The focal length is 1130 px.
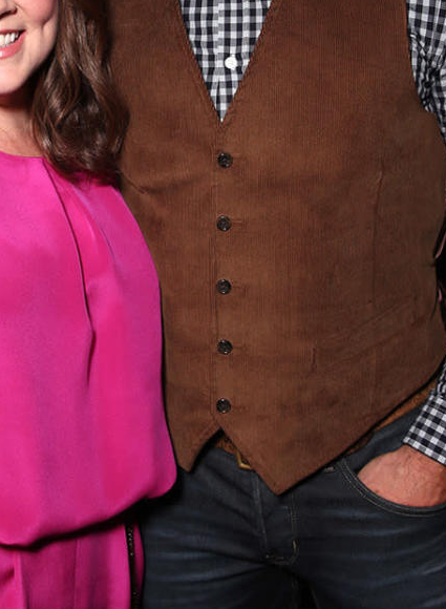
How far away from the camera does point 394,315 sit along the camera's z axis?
1550 millimetres

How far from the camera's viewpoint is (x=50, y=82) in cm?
142

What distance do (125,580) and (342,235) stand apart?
0.53 m

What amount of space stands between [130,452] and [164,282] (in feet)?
0.79

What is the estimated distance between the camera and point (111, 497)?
140cm

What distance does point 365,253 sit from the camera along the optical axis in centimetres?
150

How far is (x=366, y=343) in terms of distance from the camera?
5.01 ft

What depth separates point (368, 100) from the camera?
4.73 feet

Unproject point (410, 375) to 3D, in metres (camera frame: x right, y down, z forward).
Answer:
(0.25, 0.09, 1.58)

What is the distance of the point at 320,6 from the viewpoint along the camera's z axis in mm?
1446

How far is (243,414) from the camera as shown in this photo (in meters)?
1.52

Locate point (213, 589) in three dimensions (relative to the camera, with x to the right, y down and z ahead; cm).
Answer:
(-2, 40, 163)

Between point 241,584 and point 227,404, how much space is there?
0.29m

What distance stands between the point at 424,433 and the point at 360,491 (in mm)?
116

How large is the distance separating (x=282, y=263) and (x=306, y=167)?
13 cm

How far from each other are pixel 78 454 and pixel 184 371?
0.25 m

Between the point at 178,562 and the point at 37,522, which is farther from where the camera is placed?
the point at 178,562

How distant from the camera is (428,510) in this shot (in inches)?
61.1

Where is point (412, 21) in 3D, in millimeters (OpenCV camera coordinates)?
(243, -362, 1443)

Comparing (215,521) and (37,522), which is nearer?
(37,522)
